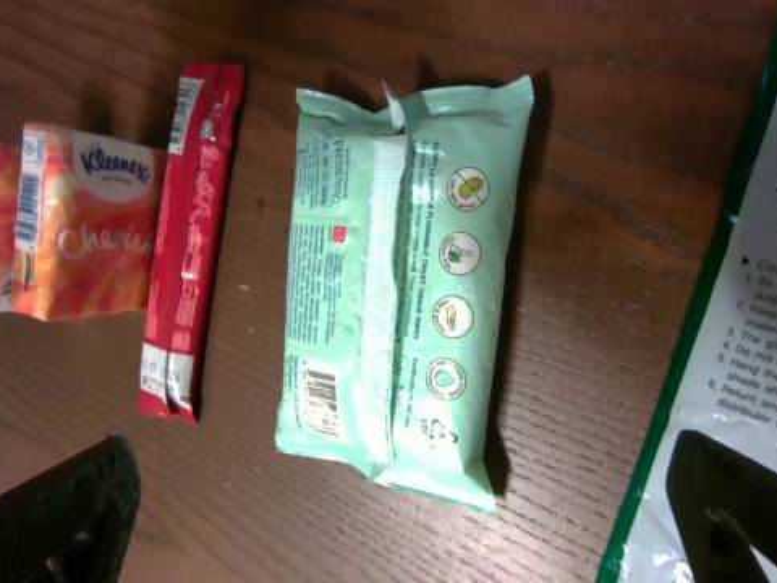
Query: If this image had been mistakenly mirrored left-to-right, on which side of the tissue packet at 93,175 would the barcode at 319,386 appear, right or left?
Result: left
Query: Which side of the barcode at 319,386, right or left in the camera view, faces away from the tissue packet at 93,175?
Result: right
